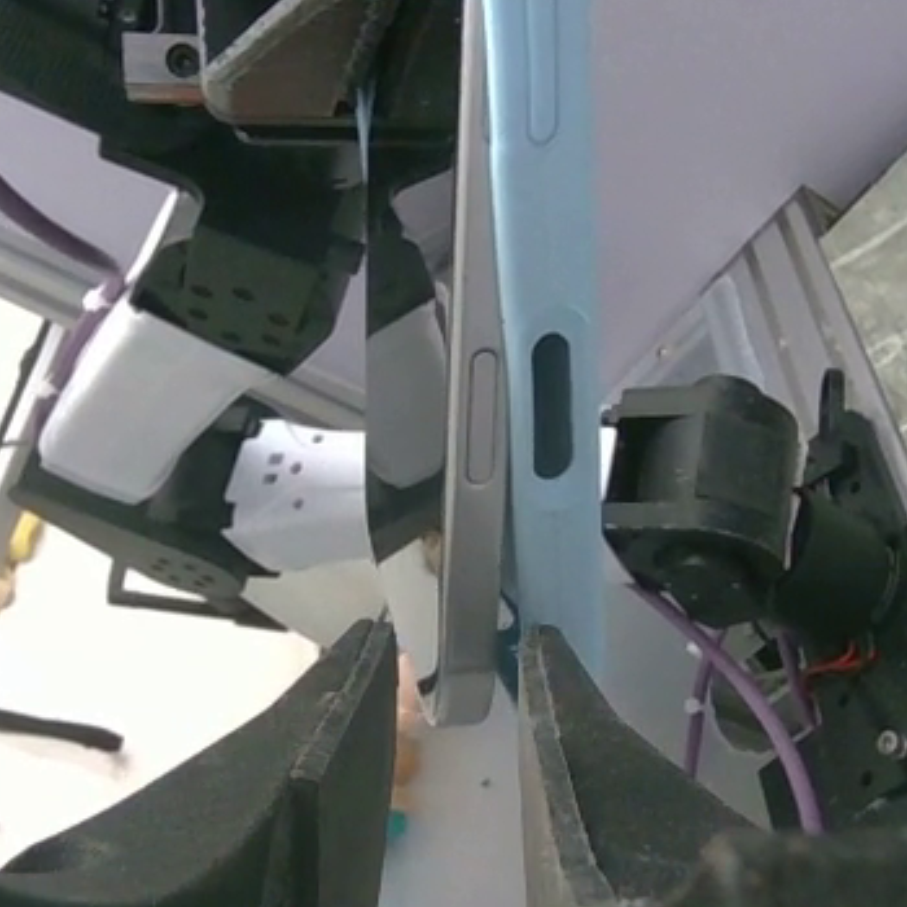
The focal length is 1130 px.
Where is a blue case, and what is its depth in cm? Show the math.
Position in the image: (563, 221)
Endpoints: (502, 280), (598, 278)
Apparent size = √((598 − 502)² + (280 − 278)²) = 96 px
Physical size ≈ 1.1 cm
Distance from the camera = focal length × physical size ÷ apparent size = 1130 × 1.1 ÷ 96 = 12.9 cm
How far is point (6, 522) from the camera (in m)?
0.900
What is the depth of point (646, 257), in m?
0.737
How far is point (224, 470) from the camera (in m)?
0.538
